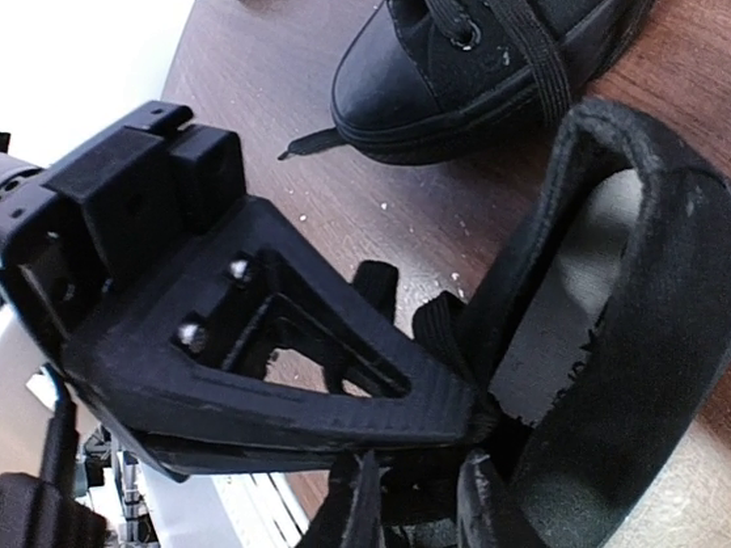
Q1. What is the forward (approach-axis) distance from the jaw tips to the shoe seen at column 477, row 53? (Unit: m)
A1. About 0.077 meters

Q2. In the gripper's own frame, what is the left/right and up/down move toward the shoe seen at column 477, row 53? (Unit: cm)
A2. Right: 1.9 centimeters / up: 8.5 centimeters

